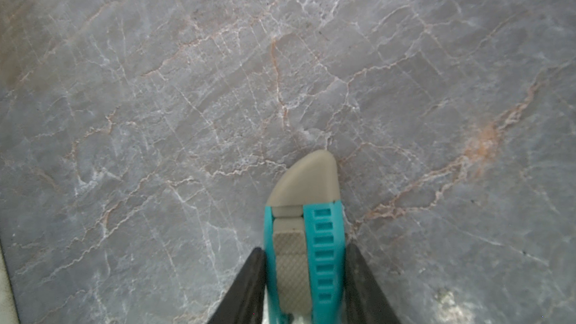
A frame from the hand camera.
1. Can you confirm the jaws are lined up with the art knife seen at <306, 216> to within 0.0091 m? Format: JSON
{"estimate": false}
